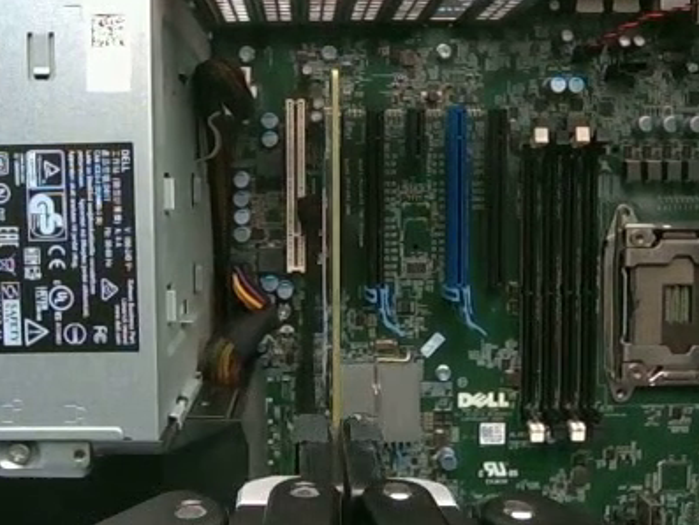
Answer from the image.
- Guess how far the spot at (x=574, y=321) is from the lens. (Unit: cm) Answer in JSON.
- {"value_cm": 36.8}
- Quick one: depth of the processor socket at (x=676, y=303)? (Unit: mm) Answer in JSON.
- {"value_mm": 372}
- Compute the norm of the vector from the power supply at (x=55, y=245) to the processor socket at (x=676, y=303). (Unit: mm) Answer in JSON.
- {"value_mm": 308}
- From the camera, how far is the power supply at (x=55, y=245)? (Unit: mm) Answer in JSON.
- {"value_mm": 206}
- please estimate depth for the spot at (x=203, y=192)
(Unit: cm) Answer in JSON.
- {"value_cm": 32.1}
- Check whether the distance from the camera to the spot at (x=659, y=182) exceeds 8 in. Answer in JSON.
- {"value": true}
